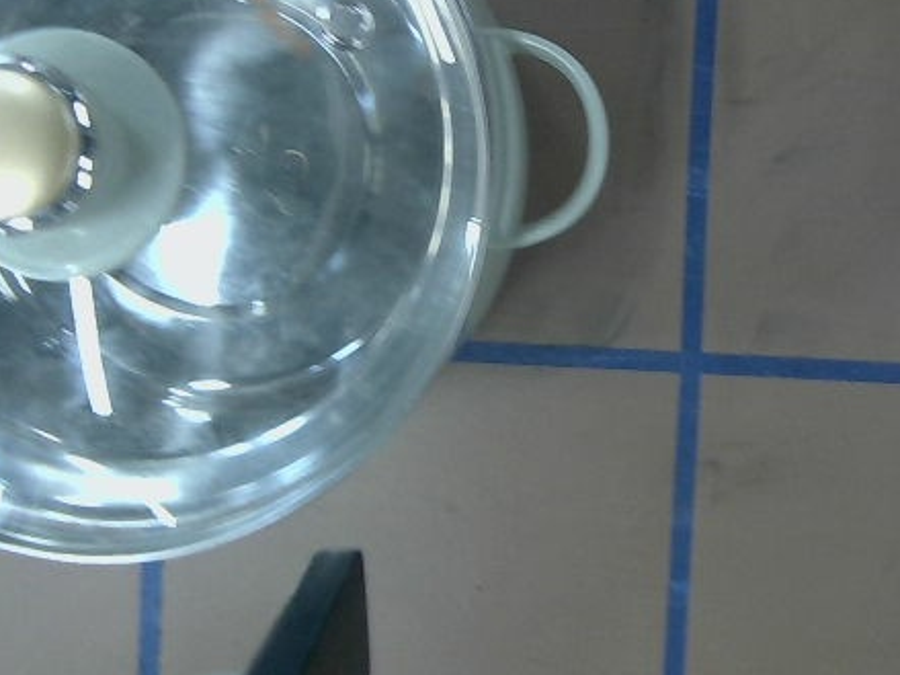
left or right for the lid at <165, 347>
left

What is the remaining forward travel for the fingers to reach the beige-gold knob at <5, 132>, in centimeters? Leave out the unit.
8.9

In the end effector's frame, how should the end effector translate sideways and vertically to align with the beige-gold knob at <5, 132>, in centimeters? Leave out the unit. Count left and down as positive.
[+15.8, -7.2]

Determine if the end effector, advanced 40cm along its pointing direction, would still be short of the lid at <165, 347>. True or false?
false

